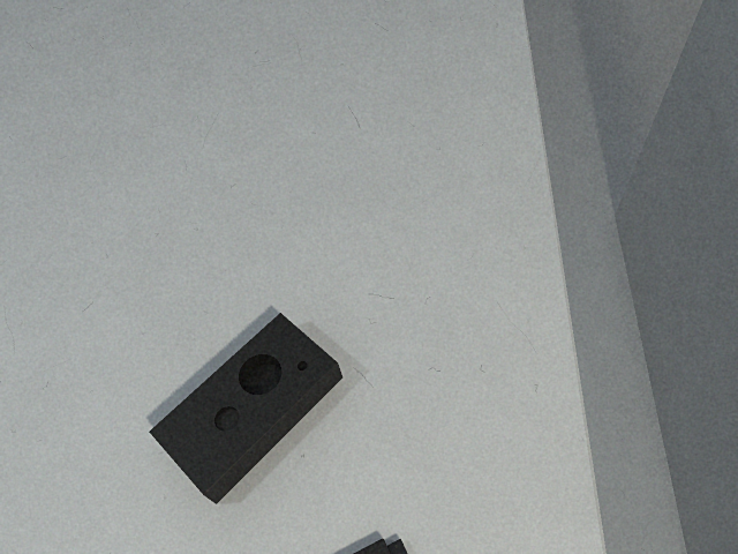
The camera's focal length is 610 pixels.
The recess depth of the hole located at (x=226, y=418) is 0.4 cm.
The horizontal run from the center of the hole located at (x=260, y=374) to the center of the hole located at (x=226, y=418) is 2.7 cm.
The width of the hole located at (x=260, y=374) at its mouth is 2.2 cm.
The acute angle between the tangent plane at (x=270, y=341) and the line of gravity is 90 deg.
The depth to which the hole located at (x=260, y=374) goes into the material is 1.3 cm.
